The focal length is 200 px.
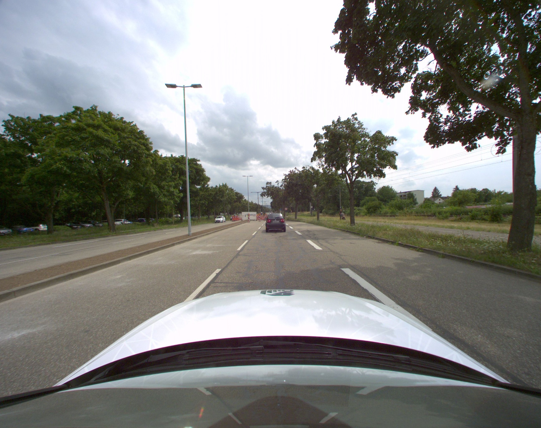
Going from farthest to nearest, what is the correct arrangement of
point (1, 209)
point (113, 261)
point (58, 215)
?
point (58, 215) → point (1, 209) → point (113, 261)

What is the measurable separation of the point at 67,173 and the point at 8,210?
32281 mm

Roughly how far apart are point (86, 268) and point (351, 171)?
51.7 feet

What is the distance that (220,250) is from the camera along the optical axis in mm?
8580

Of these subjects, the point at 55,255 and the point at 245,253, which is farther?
the point at 55,255

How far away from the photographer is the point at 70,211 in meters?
44.5

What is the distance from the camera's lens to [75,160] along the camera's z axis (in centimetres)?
1578

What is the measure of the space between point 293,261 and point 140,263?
4890mm

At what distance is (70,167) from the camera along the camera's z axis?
15763mm

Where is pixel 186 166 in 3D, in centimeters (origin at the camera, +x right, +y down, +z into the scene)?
(-595, -312, 1366)

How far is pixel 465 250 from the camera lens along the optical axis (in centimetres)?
658

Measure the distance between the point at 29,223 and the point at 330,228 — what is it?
170 ft

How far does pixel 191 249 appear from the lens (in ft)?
29.7

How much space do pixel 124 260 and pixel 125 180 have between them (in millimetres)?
18075

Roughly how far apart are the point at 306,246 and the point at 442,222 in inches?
657

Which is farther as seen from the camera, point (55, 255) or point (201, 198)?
point (201, 198)

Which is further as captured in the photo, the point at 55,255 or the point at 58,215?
the point at 58,215

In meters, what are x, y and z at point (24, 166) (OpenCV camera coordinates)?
(-27.49, -5.02, 22.29)

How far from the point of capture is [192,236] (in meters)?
12.8

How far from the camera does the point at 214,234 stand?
1565 cm

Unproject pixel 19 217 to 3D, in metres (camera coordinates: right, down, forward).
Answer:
(-43.52, 0.82, 34.52)

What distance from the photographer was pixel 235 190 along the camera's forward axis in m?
72.1

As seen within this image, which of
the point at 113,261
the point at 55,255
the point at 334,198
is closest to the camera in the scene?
the point at 113,261
